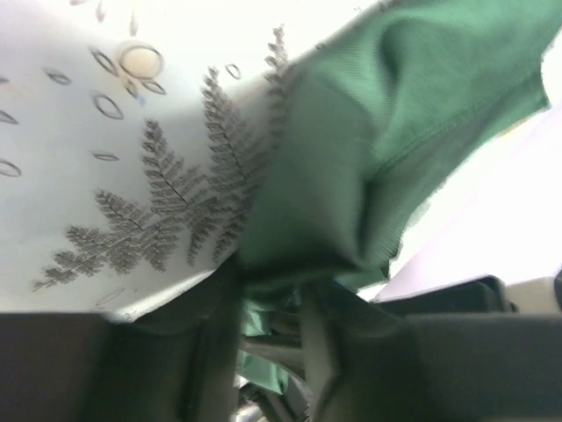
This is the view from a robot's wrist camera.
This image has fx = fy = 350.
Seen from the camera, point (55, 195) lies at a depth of 2.9 inches.
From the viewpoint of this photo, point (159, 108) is 2.9 inches away.
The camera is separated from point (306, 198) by 4.1 inches.
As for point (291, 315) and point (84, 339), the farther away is point (291, 315).
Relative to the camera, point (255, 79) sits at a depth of 3.4 inches.
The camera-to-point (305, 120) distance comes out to 3.8 inches.
